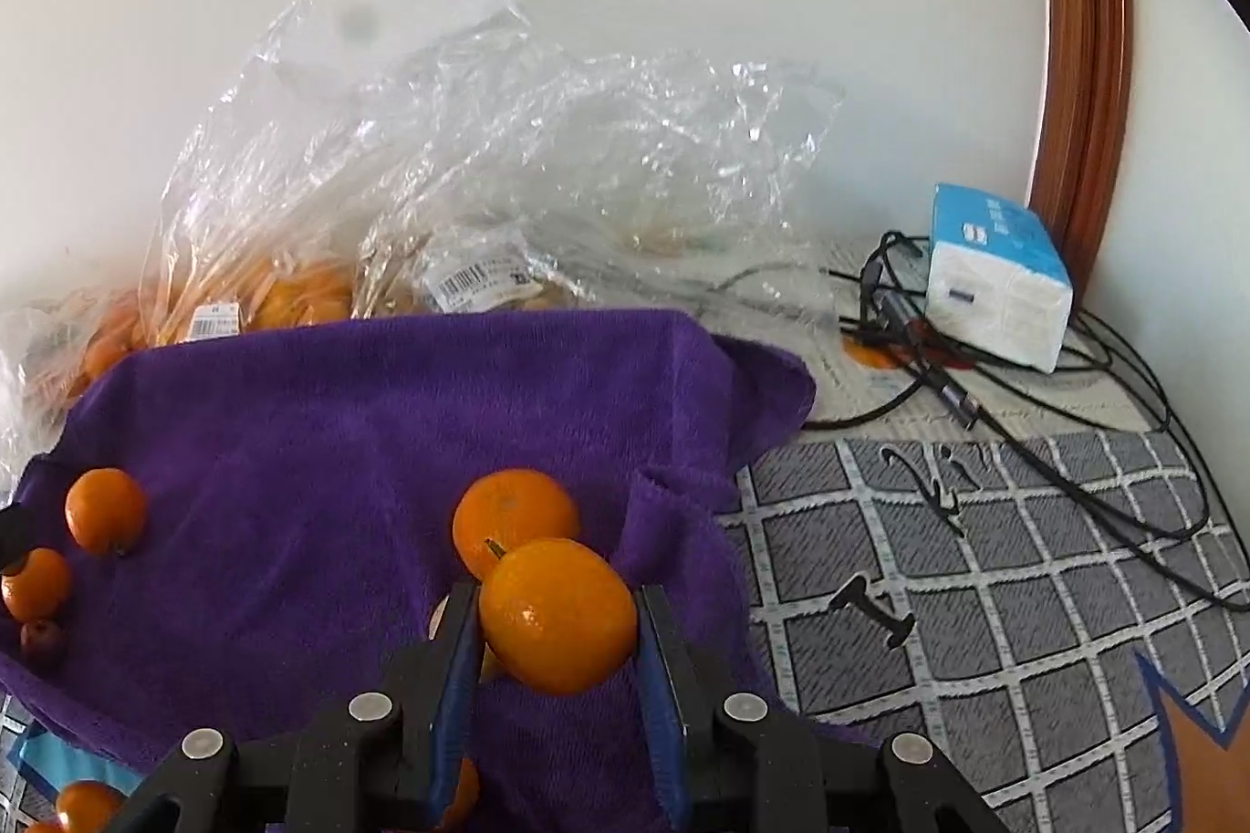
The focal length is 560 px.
Q1. How wide is the orange seen at (558, 620) where the fingers would close on it?
(A) 15 mm
(B) 28 mm
(C) 8 mm
A1. B

Q2. How much distance separates the camera from the purple towel?
(A) 144 mm
(B) 229 mm
A2. B

Q3. How far into the scene is the orange seen at (558, 620), counting from the camera?
(A) 100 mm
(B) 171 mm
A3. A

